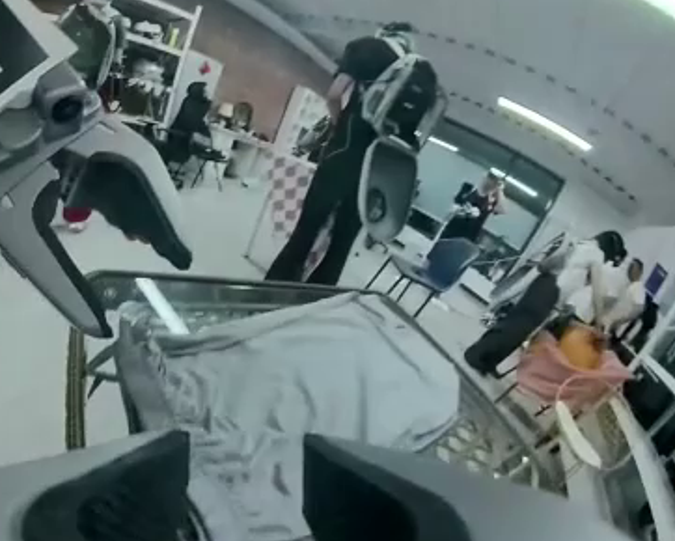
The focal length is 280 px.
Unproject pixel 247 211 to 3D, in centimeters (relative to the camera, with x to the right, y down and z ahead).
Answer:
(-101.4, -70.0, 310.9)

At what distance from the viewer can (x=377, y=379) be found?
39.3cm

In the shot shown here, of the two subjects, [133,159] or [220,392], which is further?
[220,392]

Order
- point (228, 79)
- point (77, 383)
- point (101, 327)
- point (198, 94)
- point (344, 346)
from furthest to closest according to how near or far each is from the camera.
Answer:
1. point (228, 79)
2. point (198, 94)
3. point (344, 346)
4. point (77, 383)
5. point (101, 327)

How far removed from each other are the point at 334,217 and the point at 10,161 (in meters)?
1.508

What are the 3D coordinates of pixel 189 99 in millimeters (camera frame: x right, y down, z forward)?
(-1409, -1844, 2426)

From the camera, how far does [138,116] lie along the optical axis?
247.4 cm

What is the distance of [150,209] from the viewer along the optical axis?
14.5cm

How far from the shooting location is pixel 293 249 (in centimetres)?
150.3

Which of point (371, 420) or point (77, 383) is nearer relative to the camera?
point (77, 383)

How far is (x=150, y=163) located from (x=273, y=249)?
1820 millimetres

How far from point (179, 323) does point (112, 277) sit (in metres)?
0.116

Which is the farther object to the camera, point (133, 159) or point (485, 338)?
point (485, 338)

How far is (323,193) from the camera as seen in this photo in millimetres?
1431

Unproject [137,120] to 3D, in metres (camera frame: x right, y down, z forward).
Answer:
(-2.051, -1.746, 2.370)

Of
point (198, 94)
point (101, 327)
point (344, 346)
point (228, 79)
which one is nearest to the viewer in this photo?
point (101, 327)

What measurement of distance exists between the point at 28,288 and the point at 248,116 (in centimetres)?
449.4

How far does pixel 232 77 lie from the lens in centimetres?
376.8

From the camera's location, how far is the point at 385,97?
1.211 m

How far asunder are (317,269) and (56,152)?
63.19 inches

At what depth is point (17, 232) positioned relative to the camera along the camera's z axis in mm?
78

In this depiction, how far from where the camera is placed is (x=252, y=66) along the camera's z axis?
12.933ft

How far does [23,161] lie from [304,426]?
1.037ft
